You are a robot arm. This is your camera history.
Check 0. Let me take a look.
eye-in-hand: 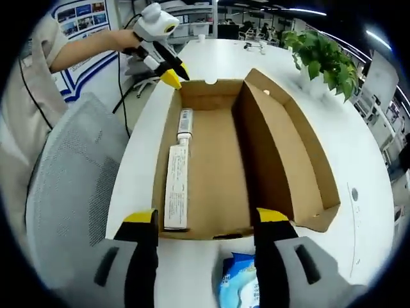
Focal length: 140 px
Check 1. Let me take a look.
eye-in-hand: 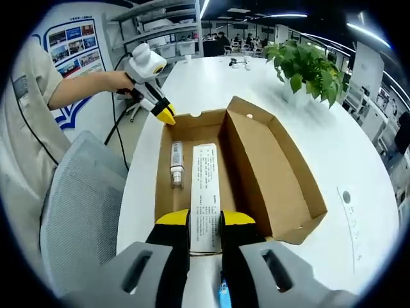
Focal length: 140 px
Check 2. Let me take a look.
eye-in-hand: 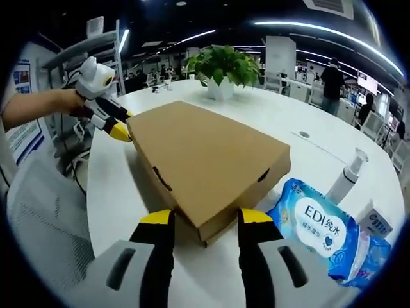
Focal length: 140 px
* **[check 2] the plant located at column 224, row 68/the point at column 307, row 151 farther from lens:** the plant located at column 224, row 68
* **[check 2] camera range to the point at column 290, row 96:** 2383 mm
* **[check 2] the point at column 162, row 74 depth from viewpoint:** 5413 mm
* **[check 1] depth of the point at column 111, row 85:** 232 mm
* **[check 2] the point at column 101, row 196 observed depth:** 201 mm
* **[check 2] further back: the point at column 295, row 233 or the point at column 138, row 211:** the point at column 138, row 211
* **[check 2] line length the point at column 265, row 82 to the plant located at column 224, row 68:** 3001 mm
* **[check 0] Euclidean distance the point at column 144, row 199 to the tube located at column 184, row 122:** 170 mm
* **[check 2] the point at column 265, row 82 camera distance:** 2800 mm
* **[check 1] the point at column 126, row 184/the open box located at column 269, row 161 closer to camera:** the open box located at column 269, row 161
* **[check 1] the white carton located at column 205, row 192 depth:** 122 mm
